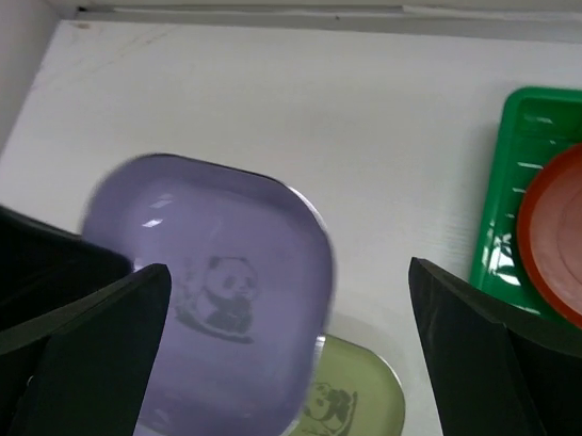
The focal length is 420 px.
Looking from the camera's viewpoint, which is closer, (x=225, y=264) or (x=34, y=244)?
(x=34, y=244)

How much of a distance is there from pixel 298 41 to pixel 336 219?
0.749ft

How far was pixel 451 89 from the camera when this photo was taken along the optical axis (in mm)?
422

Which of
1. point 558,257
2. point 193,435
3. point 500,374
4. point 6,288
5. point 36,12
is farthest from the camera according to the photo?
point 36,12

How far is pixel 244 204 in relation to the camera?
231 mm

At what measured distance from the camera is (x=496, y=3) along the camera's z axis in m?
0.425

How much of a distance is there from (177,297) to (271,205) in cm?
8.4

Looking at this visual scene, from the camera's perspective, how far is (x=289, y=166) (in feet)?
1.523

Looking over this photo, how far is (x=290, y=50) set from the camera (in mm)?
504

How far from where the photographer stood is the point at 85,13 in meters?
0.683

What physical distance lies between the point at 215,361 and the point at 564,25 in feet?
1.443

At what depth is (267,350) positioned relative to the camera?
22.5cm

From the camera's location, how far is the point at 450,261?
38.2 centimetres

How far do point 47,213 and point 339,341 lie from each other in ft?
1.433

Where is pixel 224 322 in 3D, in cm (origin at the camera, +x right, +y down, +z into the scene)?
(-3.7, 5.9, 23.9)

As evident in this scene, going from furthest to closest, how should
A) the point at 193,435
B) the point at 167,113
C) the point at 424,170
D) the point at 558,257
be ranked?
the point at 167,113 → the point at 424,170 → the point at 558,257 → the point at 193,435

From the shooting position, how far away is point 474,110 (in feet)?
1.340

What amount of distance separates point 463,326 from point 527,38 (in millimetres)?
417

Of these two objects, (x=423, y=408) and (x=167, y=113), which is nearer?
(x=423, y=408)

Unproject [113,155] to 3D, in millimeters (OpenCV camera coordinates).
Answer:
(-234, -83, 560)

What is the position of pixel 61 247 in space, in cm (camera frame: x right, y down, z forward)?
(-11.7, 1.5, 21.7)

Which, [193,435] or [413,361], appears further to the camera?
[413,361]

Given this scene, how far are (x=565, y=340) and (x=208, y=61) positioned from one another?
21.44 inches
